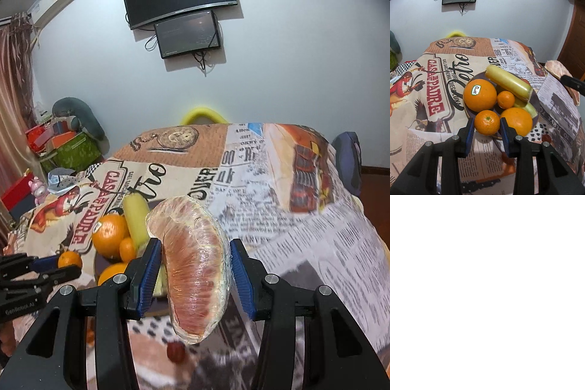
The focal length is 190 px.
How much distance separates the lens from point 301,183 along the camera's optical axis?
0.316 m

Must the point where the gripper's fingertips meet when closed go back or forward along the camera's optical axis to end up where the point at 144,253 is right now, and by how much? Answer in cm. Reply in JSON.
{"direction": "back", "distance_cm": 3.2}

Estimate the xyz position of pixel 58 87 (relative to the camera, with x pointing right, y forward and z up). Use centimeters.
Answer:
(-130.3, 120.1, 104.3)

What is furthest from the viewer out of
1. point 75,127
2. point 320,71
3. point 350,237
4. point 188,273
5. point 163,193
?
point 75,127

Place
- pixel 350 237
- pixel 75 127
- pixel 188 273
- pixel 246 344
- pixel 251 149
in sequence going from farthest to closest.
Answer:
pixel 75 127
pixel 251 149
pixel 350 237
pixel 246 344
pixel 188 273

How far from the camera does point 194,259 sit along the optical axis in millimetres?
107

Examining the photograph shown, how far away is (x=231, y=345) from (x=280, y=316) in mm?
153

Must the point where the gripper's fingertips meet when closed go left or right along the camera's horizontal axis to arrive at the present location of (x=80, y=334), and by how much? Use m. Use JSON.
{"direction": "left", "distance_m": 0.047}

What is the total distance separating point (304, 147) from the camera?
40.4 centimetres

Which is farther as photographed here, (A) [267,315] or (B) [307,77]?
(B) [307,77]

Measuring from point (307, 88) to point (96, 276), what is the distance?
1.392 m

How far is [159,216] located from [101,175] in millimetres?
391

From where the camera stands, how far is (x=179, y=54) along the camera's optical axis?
3.022 feet

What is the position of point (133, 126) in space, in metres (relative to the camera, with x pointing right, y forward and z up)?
(-0.494, 1.377, 0.554)

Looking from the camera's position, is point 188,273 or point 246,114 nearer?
point 188,273

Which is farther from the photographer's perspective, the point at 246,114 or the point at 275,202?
the point at 246,114

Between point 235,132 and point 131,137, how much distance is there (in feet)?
3.832

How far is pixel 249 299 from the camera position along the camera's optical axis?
0.067 metres

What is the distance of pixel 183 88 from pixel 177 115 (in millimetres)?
206

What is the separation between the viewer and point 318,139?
43.0 cm

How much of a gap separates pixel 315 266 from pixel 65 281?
297mm

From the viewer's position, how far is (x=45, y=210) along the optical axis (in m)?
0.354

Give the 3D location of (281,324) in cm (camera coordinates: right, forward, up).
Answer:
(3.0, 4.7, -4.4)

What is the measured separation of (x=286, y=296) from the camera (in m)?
0.061

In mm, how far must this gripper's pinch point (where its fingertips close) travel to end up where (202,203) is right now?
214

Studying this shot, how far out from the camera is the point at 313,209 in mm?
264

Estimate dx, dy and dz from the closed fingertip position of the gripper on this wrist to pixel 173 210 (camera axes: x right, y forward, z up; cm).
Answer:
(-1.6, 0.9, 2.8)
